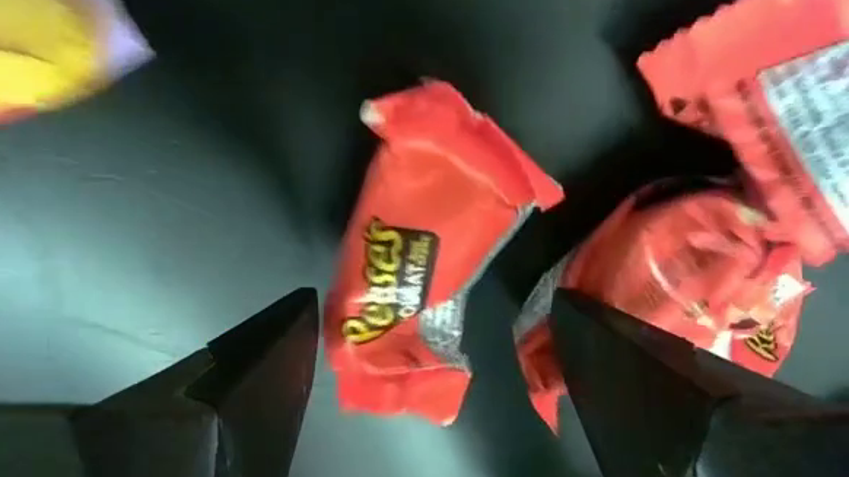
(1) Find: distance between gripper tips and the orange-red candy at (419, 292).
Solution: 1.4 centimetres
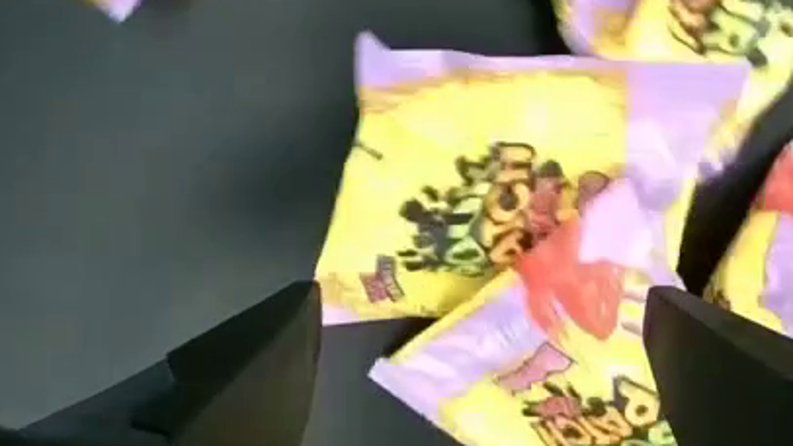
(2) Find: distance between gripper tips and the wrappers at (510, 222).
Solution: 2.9 centimetres
